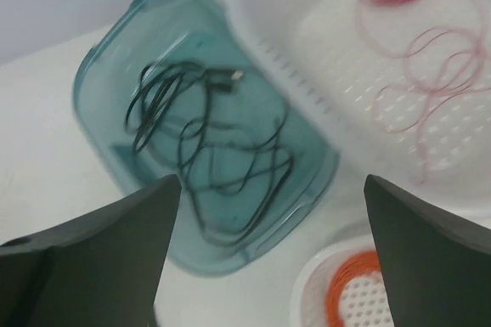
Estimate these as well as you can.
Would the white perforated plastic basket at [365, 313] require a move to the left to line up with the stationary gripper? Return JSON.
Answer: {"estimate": true}
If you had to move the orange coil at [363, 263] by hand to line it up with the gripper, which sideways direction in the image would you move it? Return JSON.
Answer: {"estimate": "left"}
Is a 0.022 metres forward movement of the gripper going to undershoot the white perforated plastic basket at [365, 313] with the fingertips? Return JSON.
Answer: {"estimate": false}
